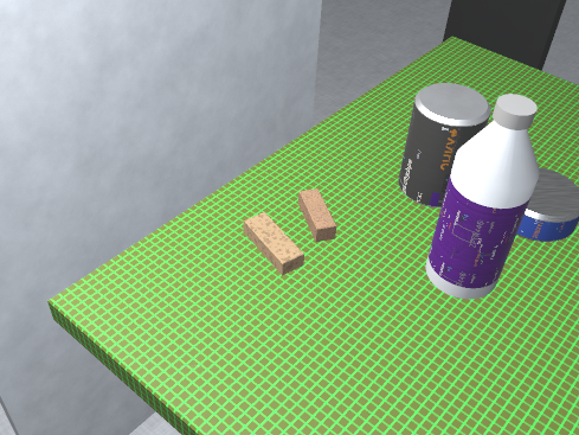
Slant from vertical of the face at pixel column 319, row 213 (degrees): 89°
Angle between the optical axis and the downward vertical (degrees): 48°
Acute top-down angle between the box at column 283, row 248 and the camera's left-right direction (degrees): 56°
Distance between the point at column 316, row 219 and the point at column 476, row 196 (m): 0.171 metres
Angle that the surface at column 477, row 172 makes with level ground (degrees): 61°
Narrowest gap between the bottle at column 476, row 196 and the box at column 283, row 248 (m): 0.117 metres
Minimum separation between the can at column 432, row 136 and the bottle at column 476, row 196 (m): 0.055 metres
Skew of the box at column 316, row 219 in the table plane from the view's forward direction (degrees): 19°
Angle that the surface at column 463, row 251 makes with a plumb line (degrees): 0°
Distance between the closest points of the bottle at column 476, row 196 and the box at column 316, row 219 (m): 0.091 metres
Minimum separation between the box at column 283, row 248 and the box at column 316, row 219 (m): 0.028 metres
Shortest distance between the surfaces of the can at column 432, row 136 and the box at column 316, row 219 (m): 0.093 metres
